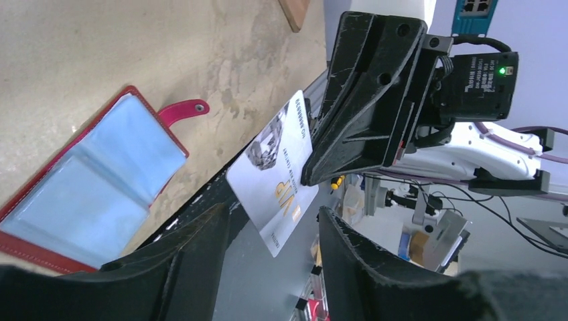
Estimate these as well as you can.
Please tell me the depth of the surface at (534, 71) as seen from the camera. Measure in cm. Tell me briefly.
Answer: That's 55.7 centimeters.
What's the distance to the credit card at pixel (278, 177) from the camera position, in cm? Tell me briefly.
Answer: I'd say 13.9 centimeters.
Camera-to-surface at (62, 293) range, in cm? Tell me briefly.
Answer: It's about 4.0 centimeters away.
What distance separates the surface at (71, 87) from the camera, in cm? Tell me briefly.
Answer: Around 22.4 centimeters.
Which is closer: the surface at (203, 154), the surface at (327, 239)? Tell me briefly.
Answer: The surface at (327, 239) is the nearer one.
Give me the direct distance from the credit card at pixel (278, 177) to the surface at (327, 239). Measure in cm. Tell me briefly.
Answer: About 4.2 centimeters, straight-line.
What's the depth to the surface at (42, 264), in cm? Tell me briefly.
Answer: Its depth is about 22.1 centimeters.
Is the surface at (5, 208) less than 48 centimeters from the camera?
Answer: yes
